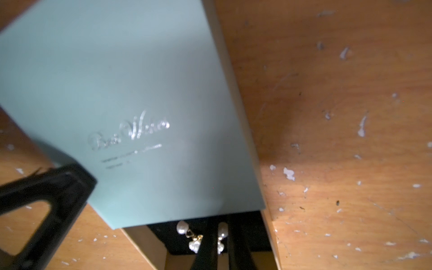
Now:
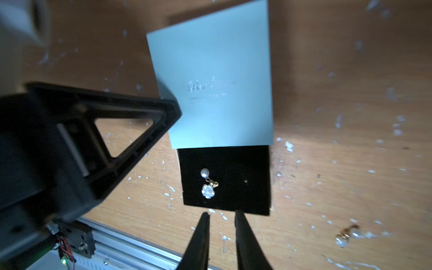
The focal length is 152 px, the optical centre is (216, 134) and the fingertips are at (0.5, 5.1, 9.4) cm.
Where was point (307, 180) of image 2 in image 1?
[322, 209]
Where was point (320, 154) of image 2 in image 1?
[338, 176]
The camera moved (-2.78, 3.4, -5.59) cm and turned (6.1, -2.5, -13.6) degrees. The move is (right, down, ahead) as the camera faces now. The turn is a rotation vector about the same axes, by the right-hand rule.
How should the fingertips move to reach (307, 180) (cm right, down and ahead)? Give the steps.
Same point in image 1: (322, 209)
Lens distortion: small
With the camera's turn undone = (322, 209) rotated by (-6.1, 2.5, 13.6) degrees = (315, 260)
Shift in y = 260 - 180 = 80 px
Pixels from centre = 260 - 134 = 126 px
Depth = (focal length * move down - pixels from centre * move ahead) / shift = (152 * 3.4 - 126 * (-5.59)) / 80 = (516.8 - (-704.34)) / 80 = 1221.14 / 80 = 15.3 cm
Right of the camera ≈ 9.3 cm
Down from the camera ≈ 4.3 cm
From the fingertips = (right, down, depth) - fingertips = (9.3, 4.3, 15.3) - (0.5, 5.1, 9.4) = (8.8, -0.8, 5.9) cm
Between the fingers? no
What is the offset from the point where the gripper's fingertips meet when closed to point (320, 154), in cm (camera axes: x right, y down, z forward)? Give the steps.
Same point in image 1: (338, 176)
Lens distortion: small
With the camera's turn undone = (338, 176) rotated by (-6.1, 2.5, 13.6) degrees = (339, 227)
Shift in y = 227 - 154 = 73 px
Pixels from centre = 227 - 134 = 93 px
Depth = (focal length * move down - pixels from centre * move ahead) / shift = (152 * 3.4 - 93 * (-5.59)) / 73 = (516.8 - (-519.87)) / 73 = 1036.67 / 73 = 14.2 cm
Right of the camera = (x - centre x) * depth / focal length = (320 - 216) * 14.2 / 152 = 9.7 cm
Down from the camera = (y - centre y) * depth / focal length = (154 - 134) * 14.2 / 152 = 1.9 cm
From the fingertips = (right, down, depth) - fingertips = (9.7, 1.9, 14.2) - (0.5, 5.1, 9.4) = (9.2, -3.2, 4.8) cm
Between the fingers? no
